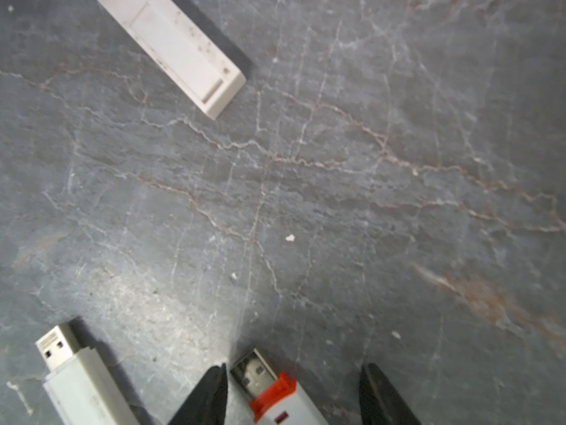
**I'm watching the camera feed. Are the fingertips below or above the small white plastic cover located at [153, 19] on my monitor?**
below

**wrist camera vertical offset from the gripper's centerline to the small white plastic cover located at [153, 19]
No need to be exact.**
up by 0.10 meters

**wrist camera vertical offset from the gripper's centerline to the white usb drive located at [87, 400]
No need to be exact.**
down by 0.01 meters

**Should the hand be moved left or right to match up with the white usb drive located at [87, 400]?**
left

